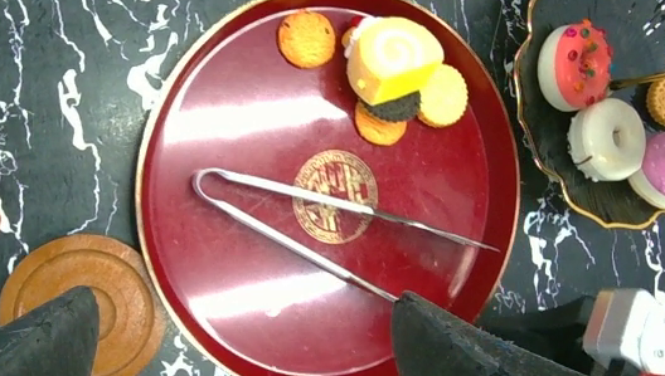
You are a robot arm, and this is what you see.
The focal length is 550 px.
Along the camera's viewing axis, the yellow roll cake seen at [393, 57] is 389 millimeters out.
The camera depth at the spot at pixel [326, 69] is 414 millimeters.
The segment joining the spot at pixel [194, 214] and the yellow roll cake seen at [393, 57] has a length of 174 millimeters.
